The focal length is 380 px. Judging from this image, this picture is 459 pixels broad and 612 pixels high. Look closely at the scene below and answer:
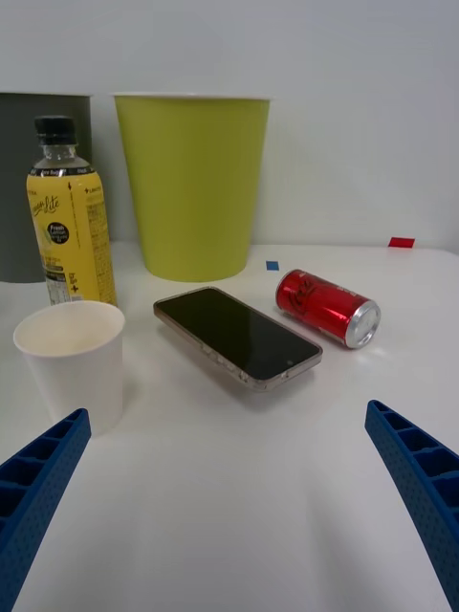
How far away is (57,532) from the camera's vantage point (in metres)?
0.214

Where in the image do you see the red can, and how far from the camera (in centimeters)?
(328, 306), 38.0 centimeters

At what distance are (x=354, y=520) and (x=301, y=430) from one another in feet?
0.243

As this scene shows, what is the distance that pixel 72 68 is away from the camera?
532 millimetres

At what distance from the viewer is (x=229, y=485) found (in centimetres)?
24.4

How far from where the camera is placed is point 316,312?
0.390 m

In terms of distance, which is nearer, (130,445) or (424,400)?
(130,445)

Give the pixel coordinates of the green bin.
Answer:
(191, 184)

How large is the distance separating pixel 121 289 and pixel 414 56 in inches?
20.98

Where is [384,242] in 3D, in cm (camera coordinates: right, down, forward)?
(28.5, -11.7, 67.8)

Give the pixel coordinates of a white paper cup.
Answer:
(72, 362)

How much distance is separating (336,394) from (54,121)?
32.5cm

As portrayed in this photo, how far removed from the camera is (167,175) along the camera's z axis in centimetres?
44.8

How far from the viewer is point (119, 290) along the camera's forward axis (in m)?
0.497

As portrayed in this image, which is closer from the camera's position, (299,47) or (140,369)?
(140,369)

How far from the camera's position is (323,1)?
50.3 cm

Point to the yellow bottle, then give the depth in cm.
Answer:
(70, 227), 32.4 cm

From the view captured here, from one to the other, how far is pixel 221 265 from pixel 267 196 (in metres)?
0.187

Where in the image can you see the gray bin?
[14,201]

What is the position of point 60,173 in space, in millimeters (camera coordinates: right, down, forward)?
(-139, -111, 309)

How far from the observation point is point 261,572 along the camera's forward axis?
7.80 inches

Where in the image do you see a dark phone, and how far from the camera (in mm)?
[236, 337], 330 mm
